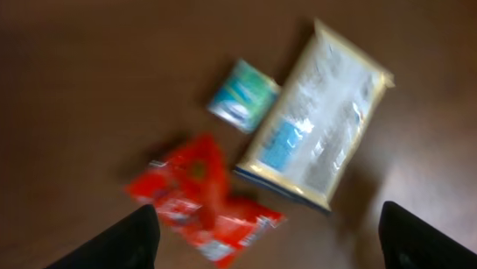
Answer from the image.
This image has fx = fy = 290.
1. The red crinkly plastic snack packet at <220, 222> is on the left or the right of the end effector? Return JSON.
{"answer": "left"}
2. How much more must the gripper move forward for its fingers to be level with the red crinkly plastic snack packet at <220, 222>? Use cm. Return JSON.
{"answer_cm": 16}
